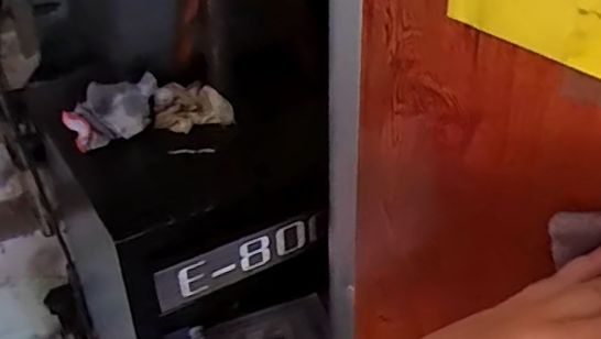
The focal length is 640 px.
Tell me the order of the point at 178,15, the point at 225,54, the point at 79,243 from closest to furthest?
the point at 178,15, the point at 225,54, the point at 79,243

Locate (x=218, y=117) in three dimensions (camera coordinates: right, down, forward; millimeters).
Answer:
(-114, -73, 893)

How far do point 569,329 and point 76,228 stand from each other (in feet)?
4.64

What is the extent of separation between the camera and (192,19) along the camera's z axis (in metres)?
0.97

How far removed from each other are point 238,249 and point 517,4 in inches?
21.50

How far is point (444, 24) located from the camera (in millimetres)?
307

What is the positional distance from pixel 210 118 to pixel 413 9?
59.7 centimetres

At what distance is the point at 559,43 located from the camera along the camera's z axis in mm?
250

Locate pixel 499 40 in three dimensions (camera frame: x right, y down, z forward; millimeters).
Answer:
(87, -57, 280)

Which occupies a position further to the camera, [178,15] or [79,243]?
[79,243]

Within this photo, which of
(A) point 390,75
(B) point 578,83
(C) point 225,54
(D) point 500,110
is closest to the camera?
(B) point 578,83

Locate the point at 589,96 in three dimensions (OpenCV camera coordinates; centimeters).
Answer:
(11.2, -2.8, 24.9)

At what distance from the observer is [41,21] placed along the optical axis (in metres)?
0.98

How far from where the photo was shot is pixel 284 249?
0.80 metres

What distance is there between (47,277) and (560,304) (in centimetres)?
155.0

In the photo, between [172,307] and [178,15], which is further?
[178,15]

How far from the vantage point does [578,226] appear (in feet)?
0.84

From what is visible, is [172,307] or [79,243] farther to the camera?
[79,243]

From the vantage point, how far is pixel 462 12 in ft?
0.96

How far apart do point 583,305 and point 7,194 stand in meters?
1.71

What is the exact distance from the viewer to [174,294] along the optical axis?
742mm

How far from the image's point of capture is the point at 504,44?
27.8 cm

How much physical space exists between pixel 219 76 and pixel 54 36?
0.27 meters
